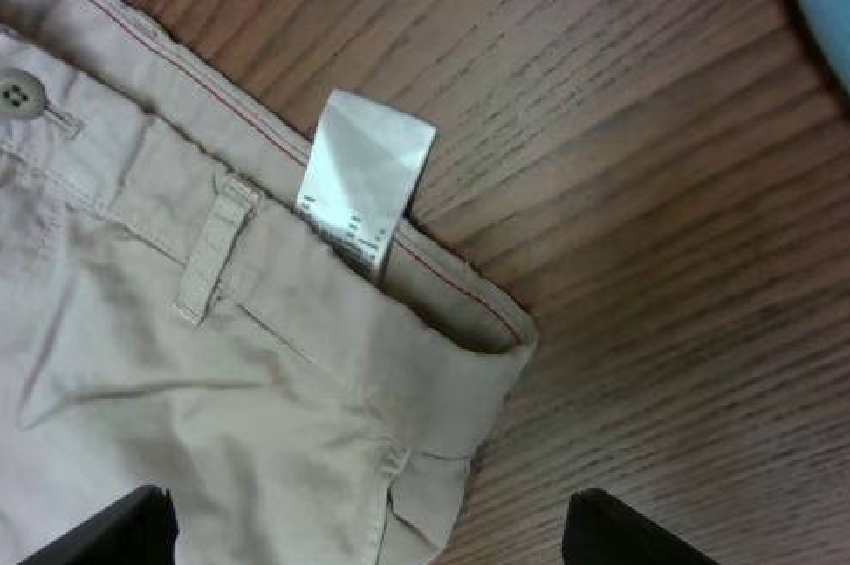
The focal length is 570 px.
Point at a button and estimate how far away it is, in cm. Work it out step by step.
Pixel: (14, 88)
Endpoints: (15, 68), (15, 117)
Size in pixels = 117 − 68 = 49 px
Real size ≈ 1.6 cm
Distance from the camera = focal length × real size ÷ size in pixels = 570 × 1.6 ÷ 49 = 18.6 cm
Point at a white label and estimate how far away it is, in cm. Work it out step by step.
Pixel: (370, 147)
Endpoints: (331, 243), (385, 107)
Size in pixels = √((385 − 331)² + (243 − 107)²) = 146 px
Real size ≈ 4.6 cm
Distance from the camera = focal length × real size ÷ size in pixels = 570 × 4.6 ÷ 146 = 18.0 cm
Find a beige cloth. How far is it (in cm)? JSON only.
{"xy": [100, 332], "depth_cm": 21.0}
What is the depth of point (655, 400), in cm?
17.2
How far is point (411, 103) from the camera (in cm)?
17.3
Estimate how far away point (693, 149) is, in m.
0.15
